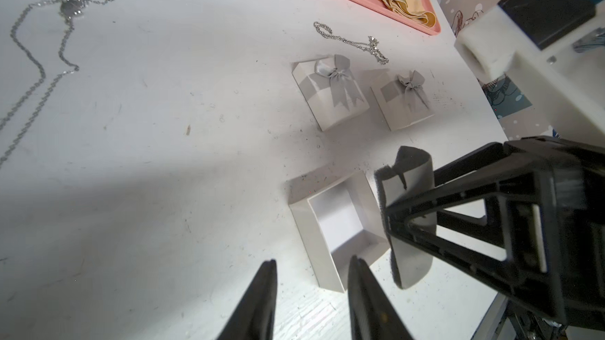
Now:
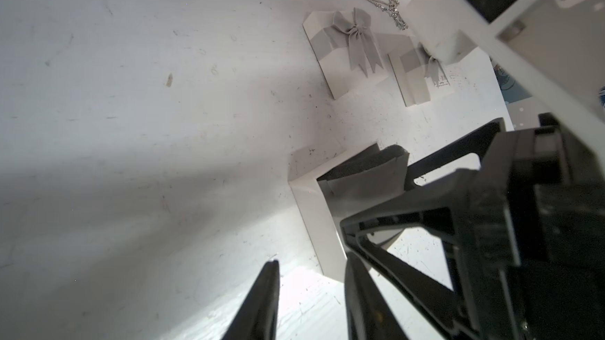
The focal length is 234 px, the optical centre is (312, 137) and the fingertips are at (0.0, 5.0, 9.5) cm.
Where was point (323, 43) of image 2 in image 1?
[309, 87]
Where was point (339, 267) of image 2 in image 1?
[332, 277]
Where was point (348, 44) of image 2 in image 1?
[330, 85]
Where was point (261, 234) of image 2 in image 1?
[263, 249]
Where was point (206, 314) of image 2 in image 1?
[220, 315]
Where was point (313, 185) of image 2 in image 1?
[307, 206]
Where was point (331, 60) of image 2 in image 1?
[316, 99]
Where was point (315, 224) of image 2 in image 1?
[312, 240]
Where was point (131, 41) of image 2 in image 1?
[159, 104]
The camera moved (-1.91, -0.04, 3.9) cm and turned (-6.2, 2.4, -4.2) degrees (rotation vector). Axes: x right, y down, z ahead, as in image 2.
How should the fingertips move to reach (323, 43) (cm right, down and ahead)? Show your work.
Match in image 1: (309, 87)
Lens distortion: small
Corrected for the turn = (309, 87) rotated by (6.2, -2.4, 4.2) degrees = (304, 59)
Parallax in x = 304 − 323 = -19 px
Pixels from centre = 304 − 312 = -8 px
Depth = (focal length × move right − pixels from centre × move ahead) / parallax = (234 × (-1.91) − (-8) × 3.9) / (-19) = (-446.94 − (-31.2)) / (-19) = -415.74 / (-19) = 21.9 cm
Right of the camera ≈ 1.1 cm
Down from the camera ≈ -8.2 cm
From the fingertips = (right, down, depth) − fingertips = (1.1, -8.2, 21.9) − (0.0, 5.0, 9.5) = (1.1, -13.2, 12.4) cm
Between the fingers? no
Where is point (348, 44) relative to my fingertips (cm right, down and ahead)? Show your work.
Match in image 1: (330, 85)
Lens distortion: small
Corrected for the turn = (330, 85) rotated by (6.2, -2.4, 4.2) degrees = (325, 59)
Parallax in x = 325 − 348 = -23 px
Pixels from centre = 325 − 312 = 13 px
Depth = (focal length × move right − pixels from centre × move ahead) / parallax = (234 × (-1.91) − 13 × 3.9) / (-23) = (-446.94 − 50.7) / (-23) = -497.64 / (-23) = 21.6 cm
Right of the camera ≈ 3.3 cm
Down from the camera ≈ -8.1 cm
From the fingertips = (right, down, depth) − fingertips = (3.3, -8.1, 21.6) − (0.0, 5.0, 9.5) = (3.3, -13.1, 12.1) cm
Between the fingers? no
